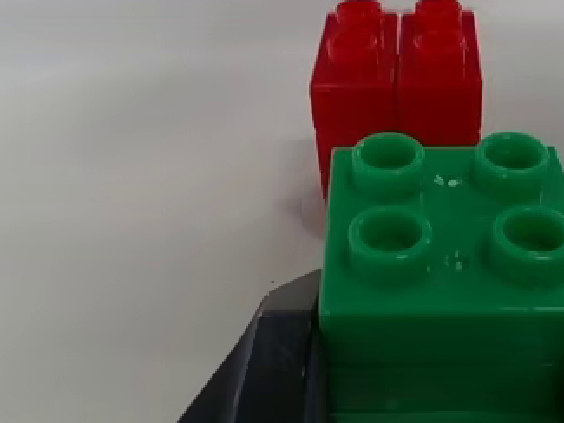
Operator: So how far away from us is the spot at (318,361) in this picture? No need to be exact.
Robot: 8 centimetres
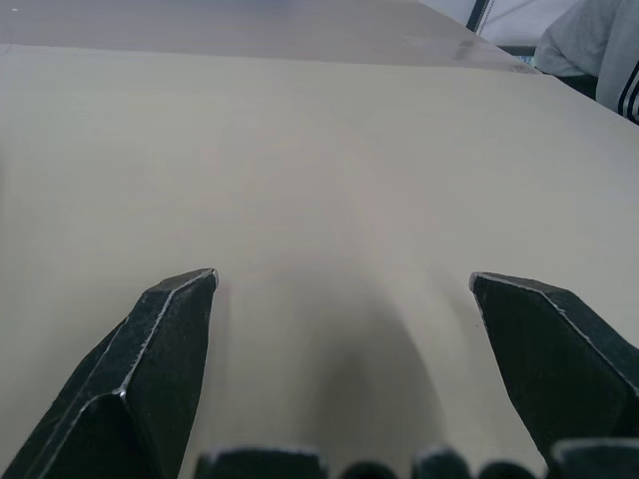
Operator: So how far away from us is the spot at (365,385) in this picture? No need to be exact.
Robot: 10 centimetres
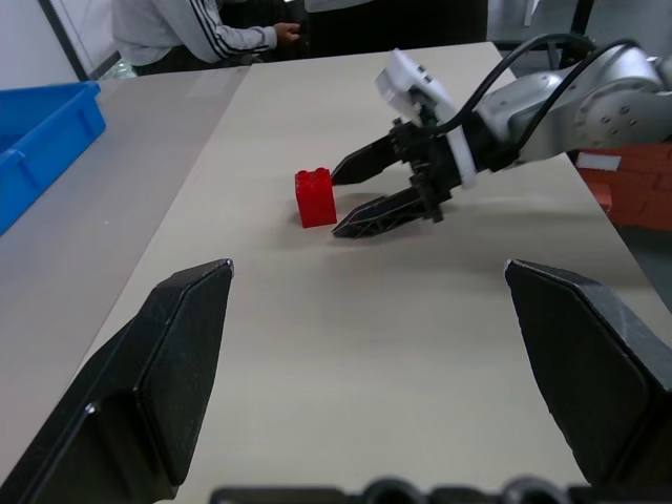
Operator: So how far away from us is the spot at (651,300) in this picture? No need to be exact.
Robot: 26 centimetres
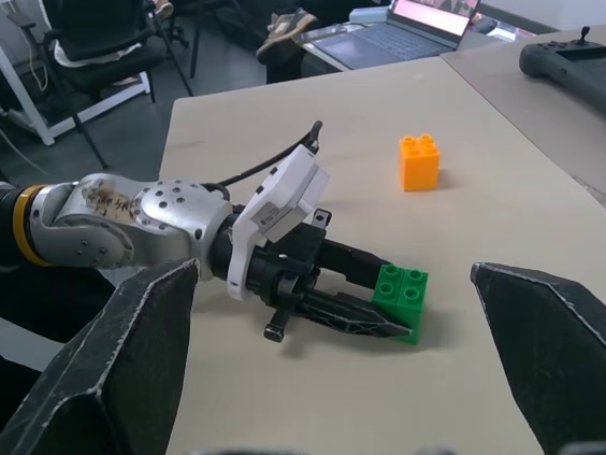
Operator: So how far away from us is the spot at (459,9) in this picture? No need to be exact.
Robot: 104 centimetres
